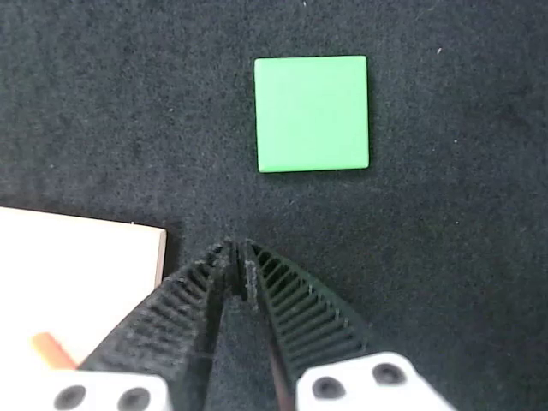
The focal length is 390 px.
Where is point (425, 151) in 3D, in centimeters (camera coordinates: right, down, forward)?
(5.4, -1.7, 13.5)

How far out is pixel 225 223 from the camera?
13.5cm

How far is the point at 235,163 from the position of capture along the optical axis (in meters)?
0.13

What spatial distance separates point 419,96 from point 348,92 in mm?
28

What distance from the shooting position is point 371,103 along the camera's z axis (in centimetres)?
13.4

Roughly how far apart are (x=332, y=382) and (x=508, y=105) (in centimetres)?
11.4

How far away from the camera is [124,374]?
76mm

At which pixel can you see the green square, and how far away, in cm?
(312,114), 12.5 cm

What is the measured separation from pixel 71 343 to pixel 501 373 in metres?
0.15

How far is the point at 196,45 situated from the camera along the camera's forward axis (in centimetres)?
13.3

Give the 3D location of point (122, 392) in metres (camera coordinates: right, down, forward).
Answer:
(-0.027, 0.036, 0.072)

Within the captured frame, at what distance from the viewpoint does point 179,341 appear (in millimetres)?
87

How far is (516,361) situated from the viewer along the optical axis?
5.42 inches

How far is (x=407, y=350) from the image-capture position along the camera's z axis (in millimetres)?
137

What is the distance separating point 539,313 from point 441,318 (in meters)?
0.04
